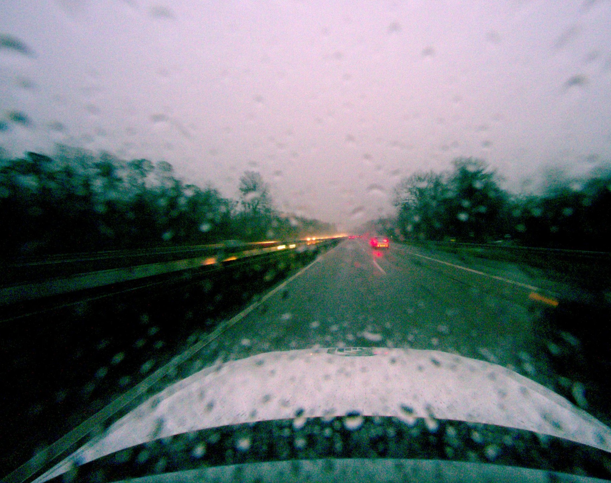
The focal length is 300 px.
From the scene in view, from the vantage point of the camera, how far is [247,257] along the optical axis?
1141 centimetres

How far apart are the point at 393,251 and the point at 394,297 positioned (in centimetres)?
2472

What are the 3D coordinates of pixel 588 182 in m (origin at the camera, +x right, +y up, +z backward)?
(20.32, 4.17, -18.76)

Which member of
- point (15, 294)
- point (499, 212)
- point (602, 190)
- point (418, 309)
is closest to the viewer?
point (15, 294)

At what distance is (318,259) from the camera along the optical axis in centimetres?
1967

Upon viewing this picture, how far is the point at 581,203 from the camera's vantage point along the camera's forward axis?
20285 mm

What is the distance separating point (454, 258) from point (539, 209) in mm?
9214

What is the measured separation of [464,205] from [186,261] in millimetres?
60610

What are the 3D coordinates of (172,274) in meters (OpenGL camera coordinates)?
(-3.05, -0.77, -7.61)

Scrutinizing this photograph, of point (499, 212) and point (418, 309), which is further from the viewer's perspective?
point (499, 212)

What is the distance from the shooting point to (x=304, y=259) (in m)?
19.2

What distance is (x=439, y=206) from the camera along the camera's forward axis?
56300 mm

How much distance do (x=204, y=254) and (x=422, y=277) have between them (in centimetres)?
729

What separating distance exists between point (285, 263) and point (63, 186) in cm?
5881

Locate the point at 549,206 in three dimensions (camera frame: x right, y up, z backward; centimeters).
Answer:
(2120, 298, -2320)

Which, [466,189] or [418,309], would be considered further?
[466,189]

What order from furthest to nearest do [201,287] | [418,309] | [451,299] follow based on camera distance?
[201,287] → [451,299] → [418,309]

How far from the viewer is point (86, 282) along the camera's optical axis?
4810 mm

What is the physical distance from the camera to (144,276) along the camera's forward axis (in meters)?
6.49

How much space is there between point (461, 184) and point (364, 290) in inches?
2215

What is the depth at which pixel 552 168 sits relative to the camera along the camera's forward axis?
25744 mm

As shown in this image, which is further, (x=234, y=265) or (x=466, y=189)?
(x=466, y=189)

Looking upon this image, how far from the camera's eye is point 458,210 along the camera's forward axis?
56.6m
